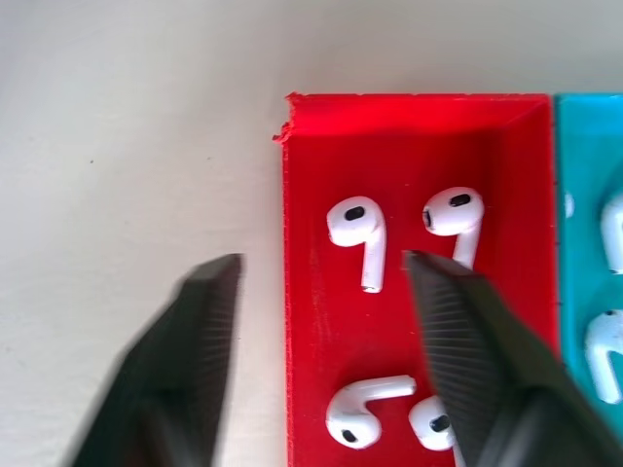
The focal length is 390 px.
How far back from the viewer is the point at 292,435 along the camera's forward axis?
14.5 centimetres

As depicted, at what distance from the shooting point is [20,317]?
153mm

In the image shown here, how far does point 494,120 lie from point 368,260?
0.065 meters

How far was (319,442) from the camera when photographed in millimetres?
145

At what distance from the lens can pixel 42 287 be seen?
15.4 cm

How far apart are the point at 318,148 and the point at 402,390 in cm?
9.6

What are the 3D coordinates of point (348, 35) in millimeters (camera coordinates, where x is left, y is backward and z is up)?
(-16, -152, 78)

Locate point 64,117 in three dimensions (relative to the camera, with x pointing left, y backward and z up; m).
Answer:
(0.097, -0.153, 0.046)

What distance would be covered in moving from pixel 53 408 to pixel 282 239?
0.116m

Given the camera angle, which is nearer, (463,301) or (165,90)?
(463,301)

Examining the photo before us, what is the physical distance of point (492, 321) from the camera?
2.61 inches

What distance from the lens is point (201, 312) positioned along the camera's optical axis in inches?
2.81

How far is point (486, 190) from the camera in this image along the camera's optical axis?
0.147m

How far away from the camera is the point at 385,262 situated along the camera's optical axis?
148 mm

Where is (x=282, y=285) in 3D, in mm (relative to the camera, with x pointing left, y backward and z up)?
(9, -154, -21)

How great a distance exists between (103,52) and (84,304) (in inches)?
3.99

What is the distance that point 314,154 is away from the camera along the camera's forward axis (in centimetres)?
14.5

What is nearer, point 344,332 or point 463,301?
point 463,301

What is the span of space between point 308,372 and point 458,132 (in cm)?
10.7

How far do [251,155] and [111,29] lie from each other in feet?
0.247

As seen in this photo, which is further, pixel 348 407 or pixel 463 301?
pixel 348 407
